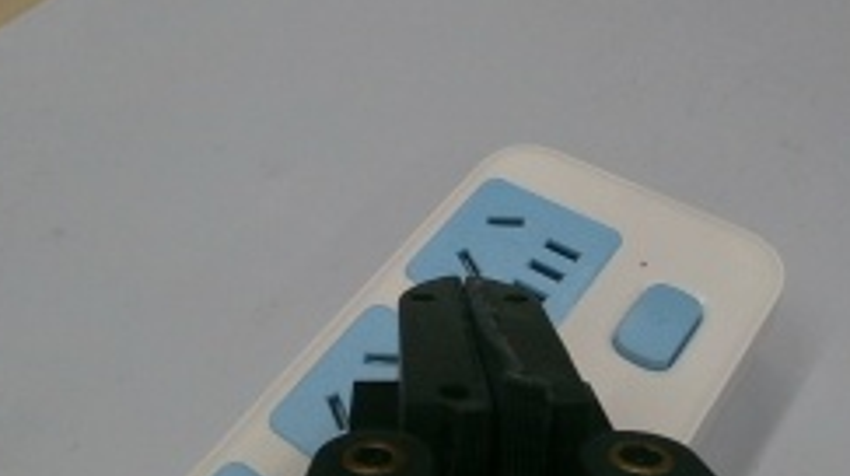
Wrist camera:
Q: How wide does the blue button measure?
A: About 12 millimetres.
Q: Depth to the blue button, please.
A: About 144 millimetres.
